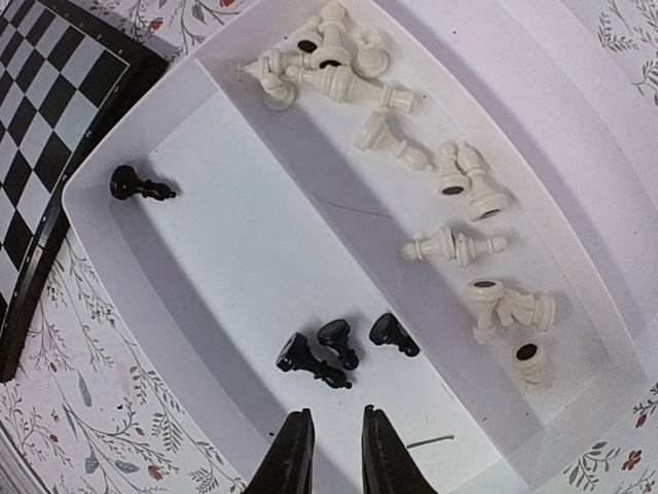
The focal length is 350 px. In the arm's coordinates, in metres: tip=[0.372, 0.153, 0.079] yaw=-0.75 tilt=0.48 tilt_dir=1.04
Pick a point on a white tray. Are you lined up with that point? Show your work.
White tray: at (213, 273)
Going straight down, the gripper lands at: (349, 361)
Gap right in the image ~ -0.069 m
Gap up in the image ~ 0.041 m
Image right, in the arm's axes = (cos(yaw), sin(yaw)) = (cos(-0.75), sin(-0.75)) = (0.732, -0.682)
Image up, in the arm's axes = (-sin(yaw), cos(yaw)) = (0.682, 0.732)
Move = gap right * image right + gap up * image up = -0.069 * (0.732, -0.682) + 0.041 * (0.682, 0.732) = (-0.023, 0.077) m
New position = tip + move = (0.372, 0.153) + (-0.023, 0.077) = (0.349, 0.230) m
Distance to move = sqrt((-0.023)**2 + 0.077**2) = 0.080 m
Lined up (within 0.02 m)? 0.080 >= 0.02, so no
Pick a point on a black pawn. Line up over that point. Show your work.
Black pawn: at (334, 333)
Going straight down, the gripper lands at: (349, 361)
Gap right in the image ~ -0.006 m
Gap up in the image ~ 0.015 m
Image right, in the arm's axes = (cos(yaw), sin(yaw)) = (cos(-0.75), sin(-0.75)) = (0.732, -0.682)
Image up, in the arm's axes = (-sin(yaw), cos(yaw)) = (0.682, 0.732)
Move = gap right * image right + gap up * image up = -0.006 * (0.732, -0.682) + 0.015 * (0.682, 0.732) = (0.006, 0.015) m
New position = tip + move = (0.372, 0.153) + (0.006, 0.015) = (0.378, 0.168) m
Distance to move = sqrt(0.006**2 + 0.015**2) = 0.016 m
Lined up to begin with (within 0.02 m)? 0.016 < 0.02, so yes
